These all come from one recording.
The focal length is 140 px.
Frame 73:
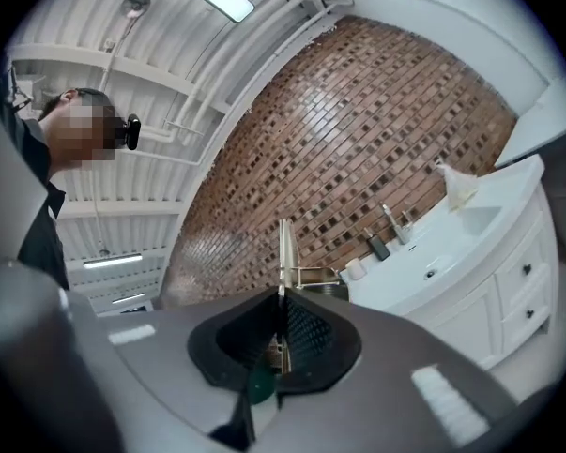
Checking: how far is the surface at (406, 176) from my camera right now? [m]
0.60
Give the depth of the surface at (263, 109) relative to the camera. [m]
1.03
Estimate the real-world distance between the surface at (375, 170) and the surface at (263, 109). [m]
1.07
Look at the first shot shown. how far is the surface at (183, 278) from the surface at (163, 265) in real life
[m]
1.53
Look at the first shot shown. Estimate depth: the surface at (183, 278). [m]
2.26
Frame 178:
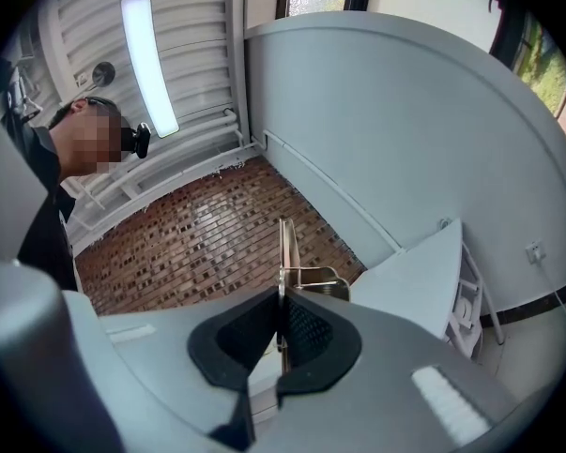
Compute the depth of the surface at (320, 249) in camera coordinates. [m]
1.12
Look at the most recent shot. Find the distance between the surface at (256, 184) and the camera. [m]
1.41
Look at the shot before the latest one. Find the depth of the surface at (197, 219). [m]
1.73
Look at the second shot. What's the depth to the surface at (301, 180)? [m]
1.26
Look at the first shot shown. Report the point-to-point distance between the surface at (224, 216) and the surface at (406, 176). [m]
1.51
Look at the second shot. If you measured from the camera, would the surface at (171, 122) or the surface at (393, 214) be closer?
surface at (393, 214)
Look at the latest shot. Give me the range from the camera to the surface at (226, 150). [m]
1.77
